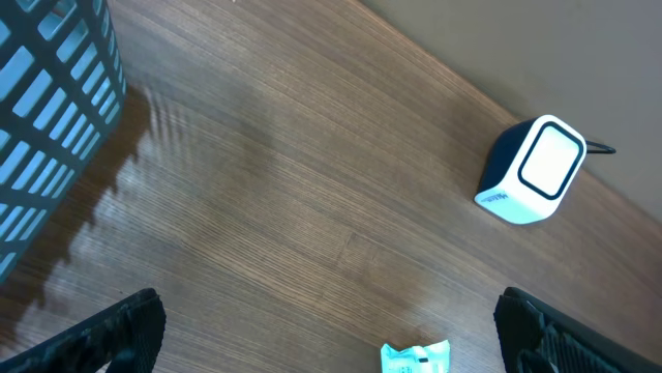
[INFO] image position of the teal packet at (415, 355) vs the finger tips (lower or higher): lower
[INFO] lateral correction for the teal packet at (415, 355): right
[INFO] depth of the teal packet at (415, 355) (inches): 15.3
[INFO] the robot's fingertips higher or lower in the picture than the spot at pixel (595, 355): higher
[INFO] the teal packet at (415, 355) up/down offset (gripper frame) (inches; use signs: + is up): -10.8
